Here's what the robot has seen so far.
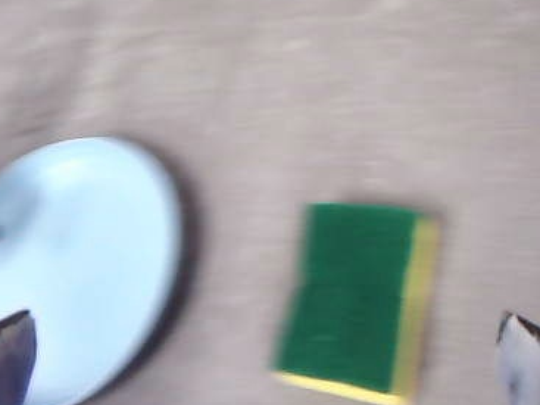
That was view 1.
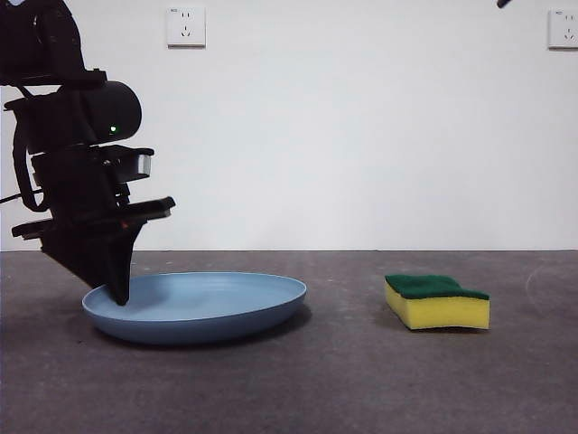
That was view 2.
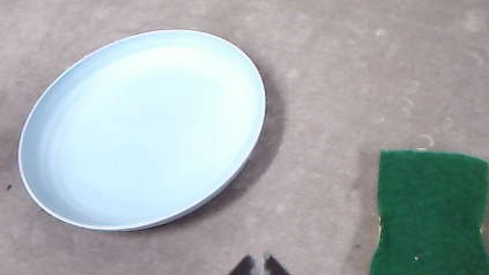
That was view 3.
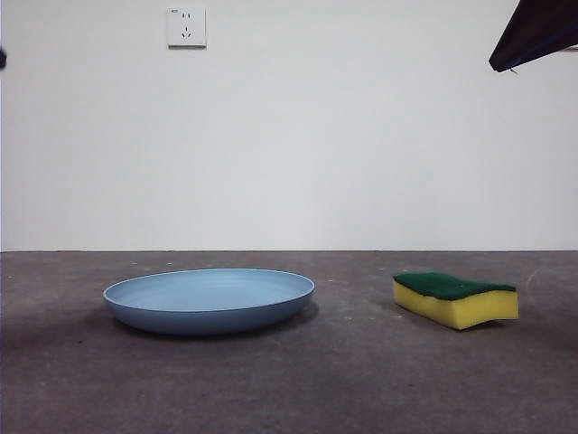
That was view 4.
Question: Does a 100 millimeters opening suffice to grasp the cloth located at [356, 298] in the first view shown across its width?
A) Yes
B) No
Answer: A) Yes

